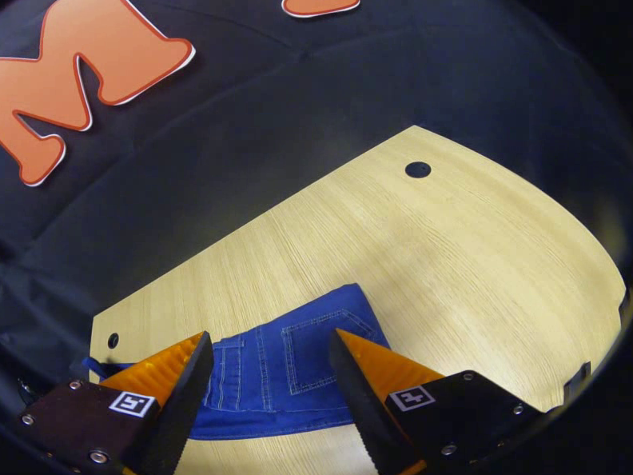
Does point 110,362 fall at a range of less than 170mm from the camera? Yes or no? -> no
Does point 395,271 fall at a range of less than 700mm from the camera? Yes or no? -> yes
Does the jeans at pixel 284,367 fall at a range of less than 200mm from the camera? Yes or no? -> no
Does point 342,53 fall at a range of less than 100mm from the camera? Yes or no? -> no
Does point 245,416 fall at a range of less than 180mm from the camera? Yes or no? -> no
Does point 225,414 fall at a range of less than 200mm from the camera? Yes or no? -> no
